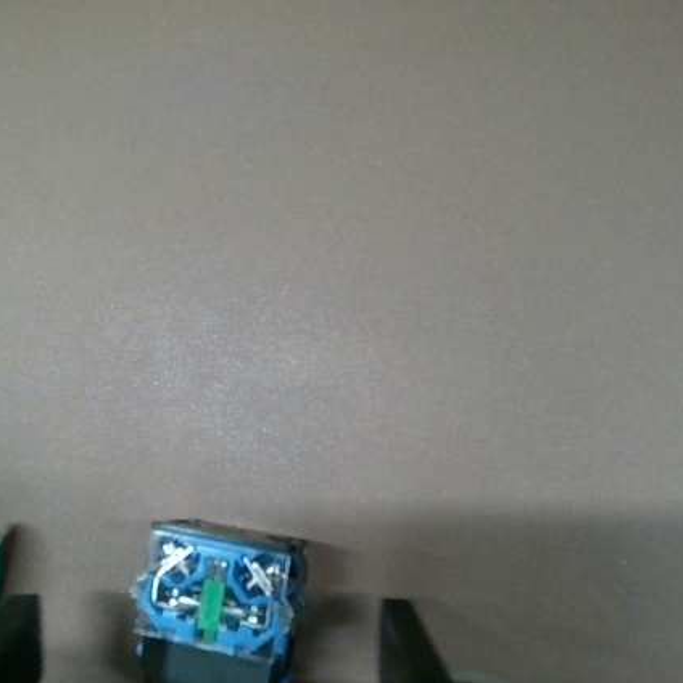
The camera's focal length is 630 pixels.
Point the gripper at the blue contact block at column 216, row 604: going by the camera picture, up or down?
up
